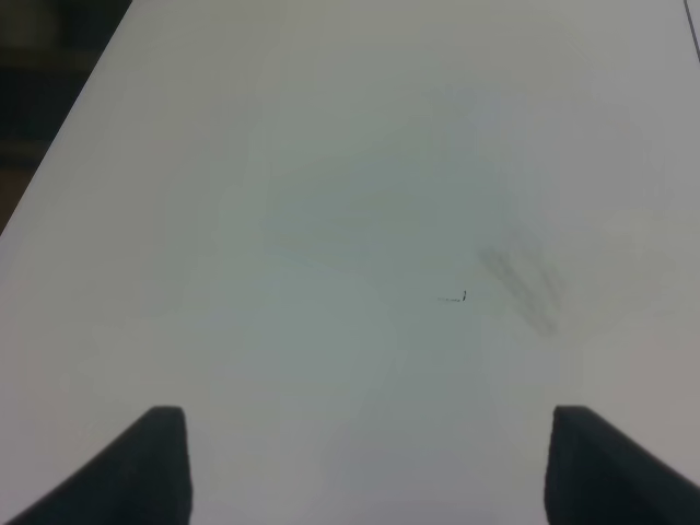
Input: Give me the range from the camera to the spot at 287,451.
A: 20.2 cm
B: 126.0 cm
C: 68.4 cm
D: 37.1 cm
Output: D
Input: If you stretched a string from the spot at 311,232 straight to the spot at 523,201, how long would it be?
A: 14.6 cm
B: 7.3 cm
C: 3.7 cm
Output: A
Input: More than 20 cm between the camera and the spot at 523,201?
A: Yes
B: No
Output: A
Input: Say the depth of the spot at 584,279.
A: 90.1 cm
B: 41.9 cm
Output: B
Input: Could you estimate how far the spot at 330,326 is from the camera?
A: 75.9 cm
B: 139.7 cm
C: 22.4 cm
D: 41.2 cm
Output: D
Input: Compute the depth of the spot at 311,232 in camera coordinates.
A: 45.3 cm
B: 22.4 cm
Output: A
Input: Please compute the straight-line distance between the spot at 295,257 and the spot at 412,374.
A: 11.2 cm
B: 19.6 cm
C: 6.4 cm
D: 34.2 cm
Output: A
